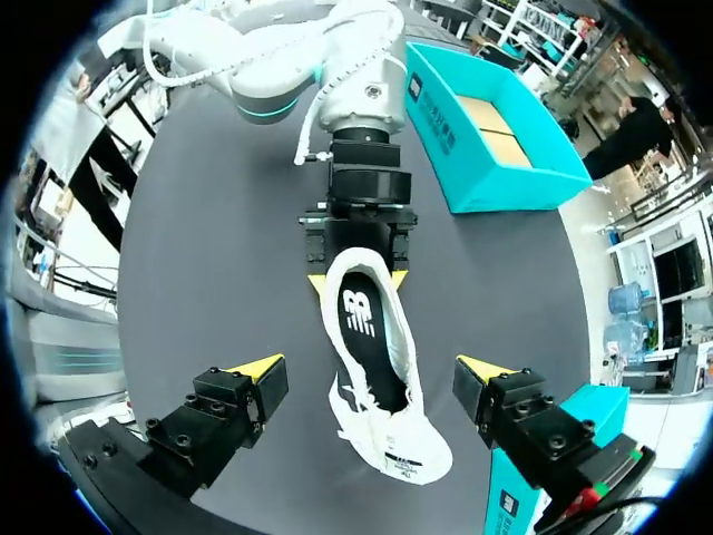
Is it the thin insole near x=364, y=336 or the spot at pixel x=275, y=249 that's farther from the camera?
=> spot at pixel x=275, y=249
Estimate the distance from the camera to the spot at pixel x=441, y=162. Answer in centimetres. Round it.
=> 35
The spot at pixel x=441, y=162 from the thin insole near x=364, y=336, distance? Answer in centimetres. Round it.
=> 30
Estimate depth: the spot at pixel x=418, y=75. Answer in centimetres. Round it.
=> 32
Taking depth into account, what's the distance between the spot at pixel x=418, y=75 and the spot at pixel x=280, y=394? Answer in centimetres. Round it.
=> 50
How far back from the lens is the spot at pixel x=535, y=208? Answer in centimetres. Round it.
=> 39
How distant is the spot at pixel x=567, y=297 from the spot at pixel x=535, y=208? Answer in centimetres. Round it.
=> 20
